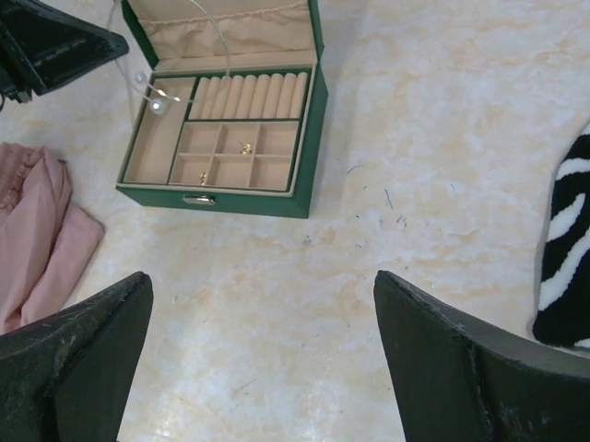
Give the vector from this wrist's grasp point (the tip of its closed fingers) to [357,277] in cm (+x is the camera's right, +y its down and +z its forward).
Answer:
(7.7, 3.8, 27.5)

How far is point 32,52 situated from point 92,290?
303mm

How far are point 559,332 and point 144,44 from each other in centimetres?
54.0

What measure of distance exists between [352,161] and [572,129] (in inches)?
8.78

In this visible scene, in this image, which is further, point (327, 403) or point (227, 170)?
point (227, 170)

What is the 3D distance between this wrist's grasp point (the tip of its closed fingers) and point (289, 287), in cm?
29.4

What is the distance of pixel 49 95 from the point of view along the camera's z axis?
64.7cm

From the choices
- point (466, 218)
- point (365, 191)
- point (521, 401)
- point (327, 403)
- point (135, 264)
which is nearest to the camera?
point (521, 401)

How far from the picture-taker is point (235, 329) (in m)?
0.437

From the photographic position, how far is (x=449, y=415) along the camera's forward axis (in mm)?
90

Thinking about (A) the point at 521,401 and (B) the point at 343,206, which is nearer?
(A) the point at 521,401

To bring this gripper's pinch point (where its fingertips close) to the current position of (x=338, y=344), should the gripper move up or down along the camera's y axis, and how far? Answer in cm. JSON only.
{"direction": "down", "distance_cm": 10.4}

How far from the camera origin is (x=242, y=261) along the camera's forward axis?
461 mm

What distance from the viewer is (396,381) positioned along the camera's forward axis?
12.5cm

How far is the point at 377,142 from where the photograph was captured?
46.9cm

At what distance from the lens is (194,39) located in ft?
1.583

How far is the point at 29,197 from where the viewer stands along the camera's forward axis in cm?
51.6

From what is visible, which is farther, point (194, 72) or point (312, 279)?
point (194, 72)

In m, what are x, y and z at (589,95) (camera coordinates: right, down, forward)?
(0.305, -0.131, 0.428)

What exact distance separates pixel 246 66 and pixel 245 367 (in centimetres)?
34.9

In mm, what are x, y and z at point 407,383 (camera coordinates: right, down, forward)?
(32, 47, 116)

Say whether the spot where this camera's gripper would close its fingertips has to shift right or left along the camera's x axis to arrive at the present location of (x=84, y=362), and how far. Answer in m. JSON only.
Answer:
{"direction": "left", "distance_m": 0.037}

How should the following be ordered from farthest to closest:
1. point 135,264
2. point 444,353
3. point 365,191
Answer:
point 135,264
point 365,191
point 444,353

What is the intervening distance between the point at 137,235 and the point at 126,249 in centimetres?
2.3

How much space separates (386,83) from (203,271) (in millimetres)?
318

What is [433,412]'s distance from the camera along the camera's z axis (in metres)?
0.098

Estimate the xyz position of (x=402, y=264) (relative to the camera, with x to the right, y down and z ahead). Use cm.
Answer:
(11.0, 4.5, 41.6)
